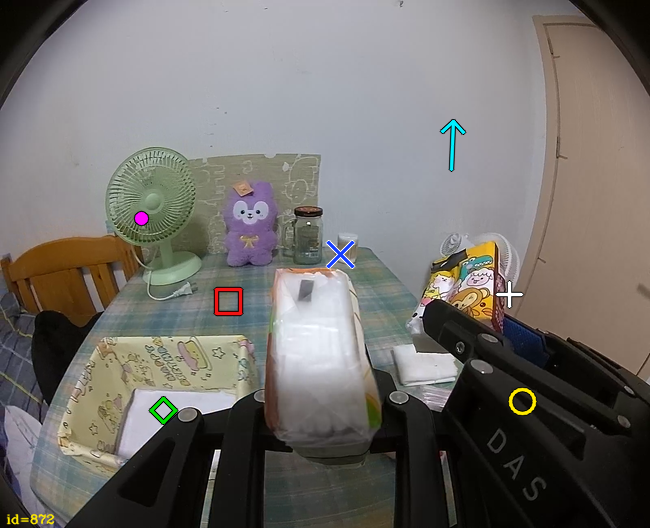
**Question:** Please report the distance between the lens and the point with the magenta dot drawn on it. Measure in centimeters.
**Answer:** 40.0 centimeters

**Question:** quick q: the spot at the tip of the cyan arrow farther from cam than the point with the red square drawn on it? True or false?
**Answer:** true

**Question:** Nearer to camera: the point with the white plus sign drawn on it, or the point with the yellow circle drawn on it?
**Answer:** the point with the yellow circle drawn on it

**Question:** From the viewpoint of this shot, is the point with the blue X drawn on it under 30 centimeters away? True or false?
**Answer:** false

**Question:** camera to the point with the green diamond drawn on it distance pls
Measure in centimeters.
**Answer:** 23.7 centimeters

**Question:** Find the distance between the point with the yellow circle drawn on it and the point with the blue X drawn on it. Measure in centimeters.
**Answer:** 64.7 centimeters

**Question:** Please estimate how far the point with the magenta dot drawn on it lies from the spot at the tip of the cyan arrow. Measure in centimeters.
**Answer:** 96.1 centimeters

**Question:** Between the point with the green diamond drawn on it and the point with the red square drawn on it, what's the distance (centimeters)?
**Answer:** 27.9 centimeters

